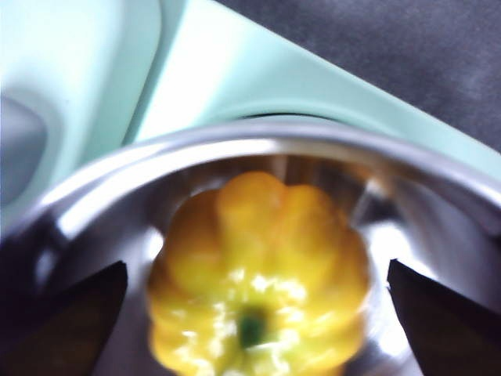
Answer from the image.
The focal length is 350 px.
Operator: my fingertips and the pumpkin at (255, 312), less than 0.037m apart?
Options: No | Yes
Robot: Yes
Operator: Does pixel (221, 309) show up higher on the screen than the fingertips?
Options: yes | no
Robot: no
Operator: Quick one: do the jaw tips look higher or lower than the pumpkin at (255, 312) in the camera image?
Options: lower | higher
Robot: higher
